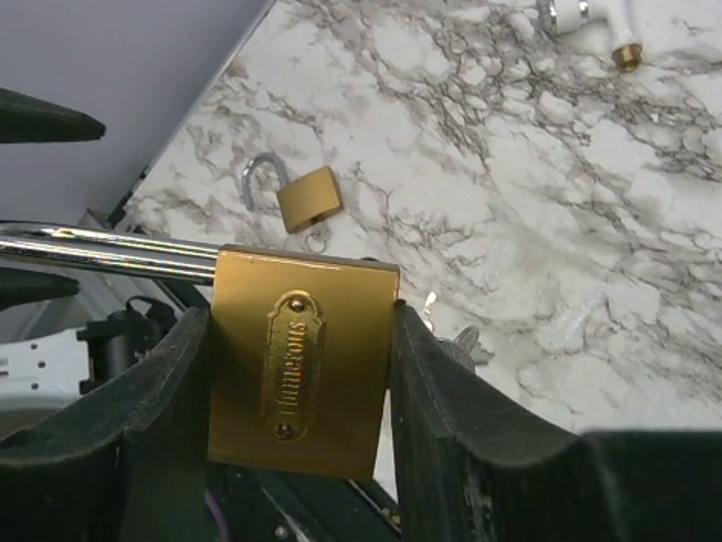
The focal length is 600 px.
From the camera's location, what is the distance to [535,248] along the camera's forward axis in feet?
1.746

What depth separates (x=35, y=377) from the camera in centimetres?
48.8

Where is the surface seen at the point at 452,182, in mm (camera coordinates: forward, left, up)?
(579, -88, 86)

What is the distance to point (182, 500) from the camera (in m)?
0.107

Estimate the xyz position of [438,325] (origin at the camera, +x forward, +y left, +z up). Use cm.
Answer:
(55.1, -7.0, -4.9)

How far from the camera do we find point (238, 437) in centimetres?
15.1

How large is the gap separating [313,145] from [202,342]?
556 millimetres

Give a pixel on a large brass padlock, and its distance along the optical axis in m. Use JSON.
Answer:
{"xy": [298, 359], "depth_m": 0.146}

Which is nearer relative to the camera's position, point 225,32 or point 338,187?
point 338,187

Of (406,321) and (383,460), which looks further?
(383,460)

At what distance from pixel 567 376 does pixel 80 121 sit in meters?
0.423

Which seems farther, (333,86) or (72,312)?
(72,312)

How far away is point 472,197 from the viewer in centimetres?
56.7

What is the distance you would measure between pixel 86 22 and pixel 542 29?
48.5cm

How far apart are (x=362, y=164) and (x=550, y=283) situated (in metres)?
0.226

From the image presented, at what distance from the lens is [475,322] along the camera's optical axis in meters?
0.539

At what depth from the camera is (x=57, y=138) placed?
0.204 m

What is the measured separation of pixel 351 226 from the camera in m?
0.612
